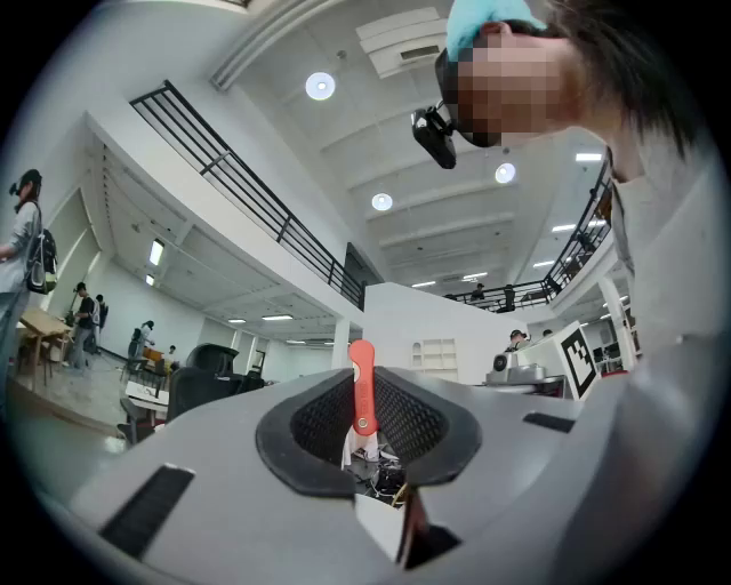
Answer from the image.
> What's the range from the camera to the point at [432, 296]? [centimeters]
413.9
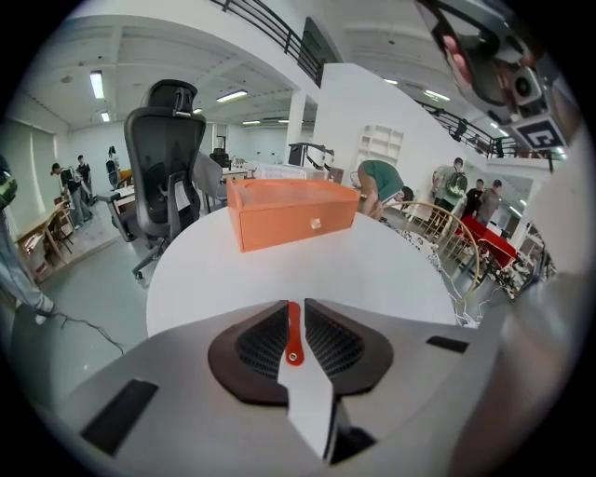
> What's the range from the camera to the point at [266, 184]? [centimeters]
27.7
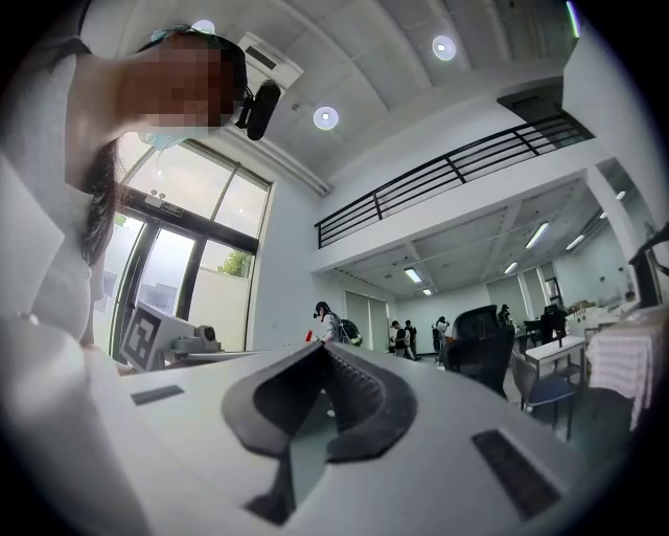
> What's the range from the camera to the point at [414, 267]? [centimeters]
305.3
